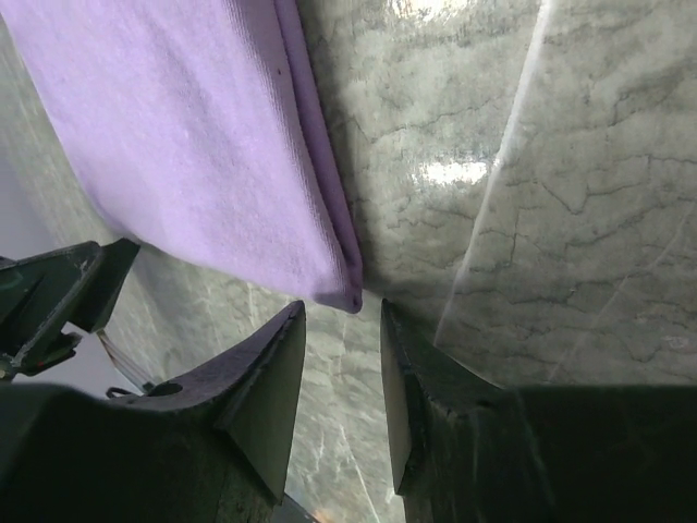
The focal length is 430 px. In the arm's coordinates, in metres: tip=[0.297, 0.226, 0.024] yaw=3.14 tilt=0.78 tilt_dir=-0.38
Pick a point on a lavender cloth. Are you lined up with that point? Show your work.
Lavender cloth: at (182, 104)
Spot straight below the gripper: (344, 310)
Error right in the image ≈ -0.075 m
Error up in the image ≈ 0.058 m
Image right, in the arm's axes = (cos(yaw), sin(yaw)) = (cos(3.14), sin(3.14)) = (-1.000, 0.002)
Image up, in the arm's axes = (-sin(yaw), cos(yaw)) = (-0.002, -1.000)
Move = error right * image right + error up * image up = -0.075 * (-1.000, 0.002) + 0.058 * (-0.002, -1.000) = (0.075, -0.058) m
Goal = tip + move = (0.297, 0.226) + (0.075, -0.058) = (0.372, 0.168) m
Length of the move = sqrt(0.075^2 + (-0.058)^2) = 0.095 m
Lined up (within 0.02 m)? 0.095 >= 0.02, so no
